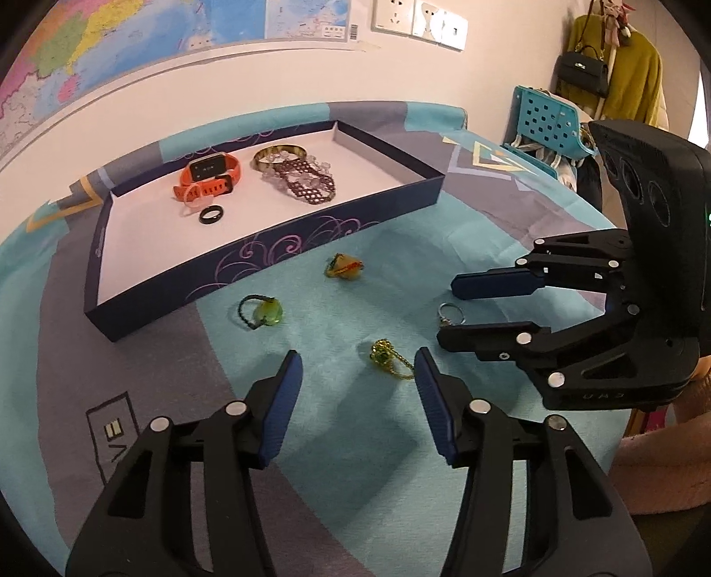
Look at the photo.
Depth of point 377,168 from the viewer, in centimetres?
About 28.5 cm.
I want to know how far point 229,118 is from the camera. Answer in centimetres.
About 28.8 cm.
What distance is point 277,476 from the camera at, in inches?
About 3.7 in.
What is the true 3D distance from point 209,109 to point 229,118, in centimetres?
About 3.3 cm.
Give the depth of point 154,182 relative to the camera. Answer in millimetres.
About 218 mm.
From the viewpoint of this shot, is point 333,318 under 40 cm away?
Yep.
